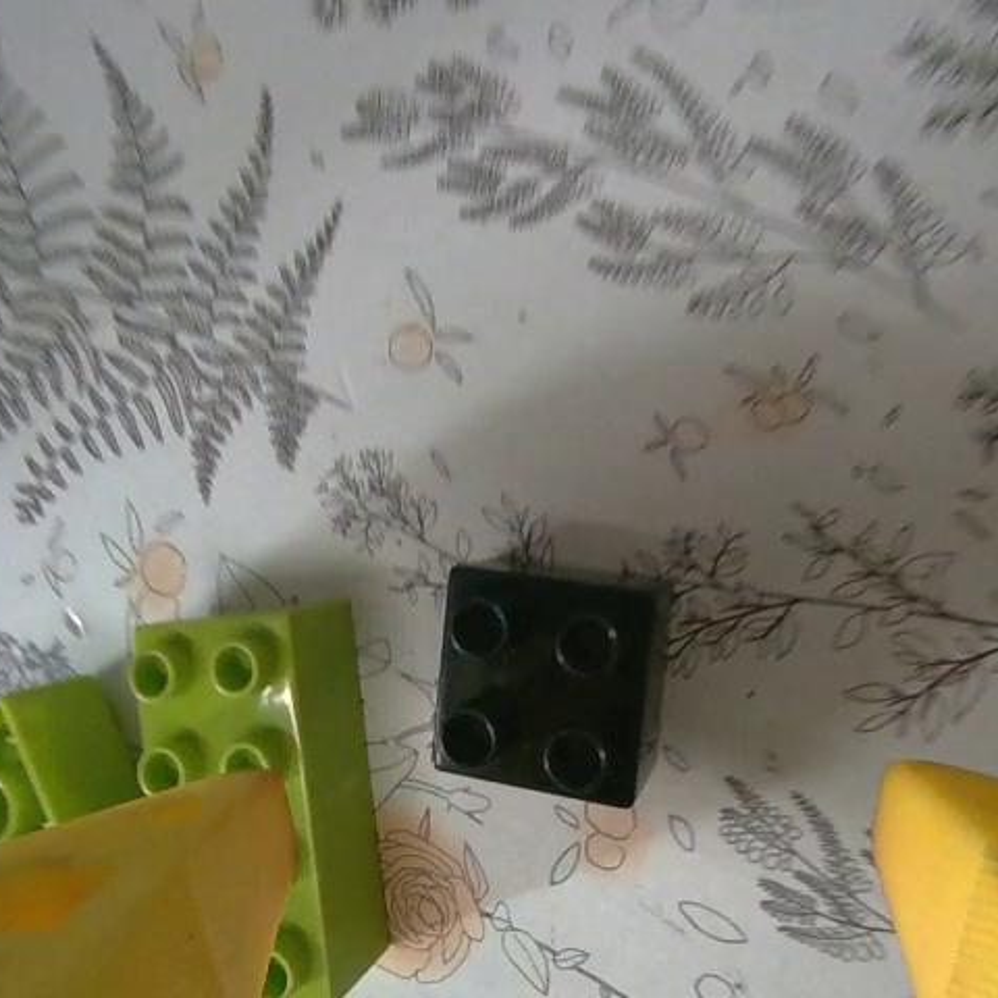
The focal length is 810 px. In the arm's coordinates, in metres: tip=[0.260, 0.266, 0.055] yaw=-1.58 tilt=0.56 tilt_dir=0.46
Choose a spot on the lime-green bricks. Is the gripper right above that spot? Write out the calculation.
Lime-green bricks: pixel (254, 685)
Going straight down, the gripper lands at: (622, 760)
Gap right in the image ≈ -0.057 m
Gap up in the image ≈ 0.008 m
Image right, in the arm's axes = (cos(yaw), sin(yaw)) = (cos(-1.58), sin(-1.58)) = (-0.009, -1.000)
Image up, in the arm's axes = (-sin(yaw), cos(yaw)) = (1.000, -0.009)
Move = gap right × image right + gap up × image up = -0.057 × (-0.009, -1.000) + 0.008 × (1.000, -0.009) = (0.009, 0.057) m
Target = tip + move = (0.260, 0.266) + (0.009, 0.057) = (0.269, 0.323) m
Length of the move = √(0.009² + 0.057²) = 0.058 m
Lined up (within 0.02 m)? 0.058 ≥ 0.02, so no
